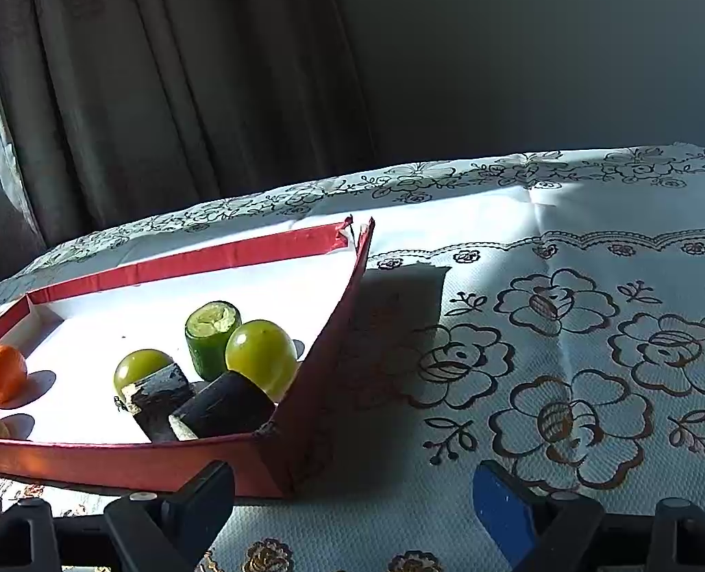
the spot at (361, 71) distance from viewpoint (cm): 124
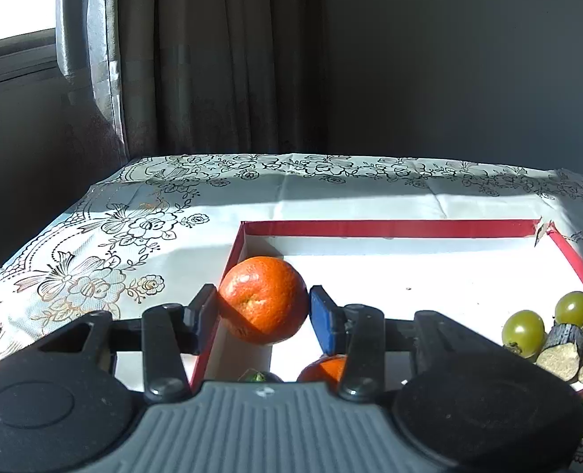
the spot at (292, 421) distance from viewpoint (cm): 5
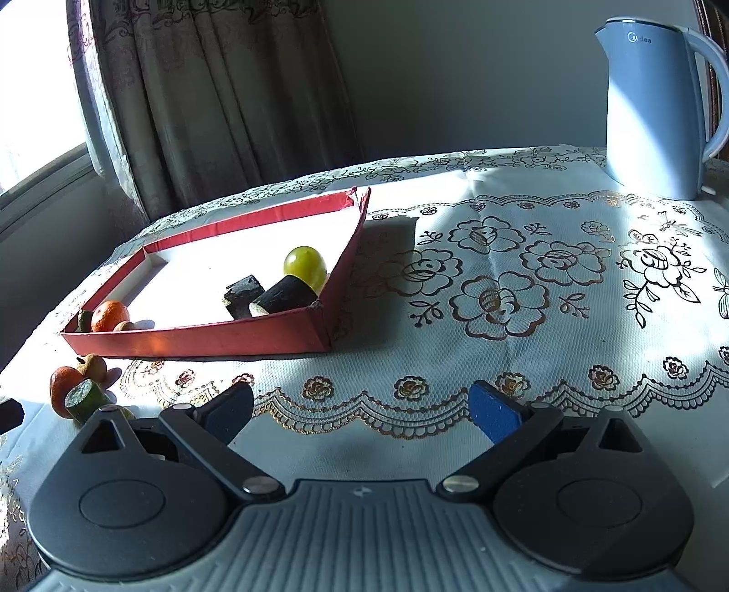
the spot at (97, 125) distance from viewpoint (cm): 59
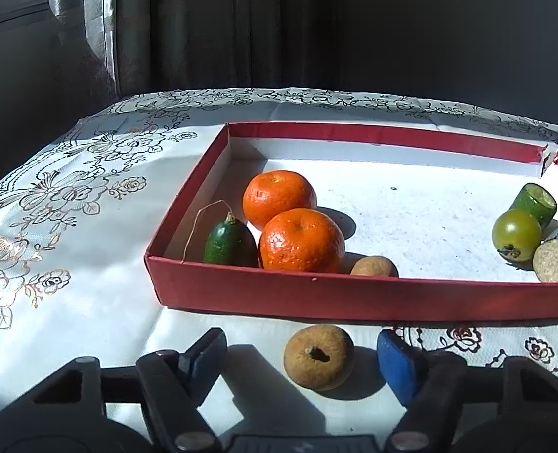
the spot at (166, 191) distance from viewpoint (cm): 29
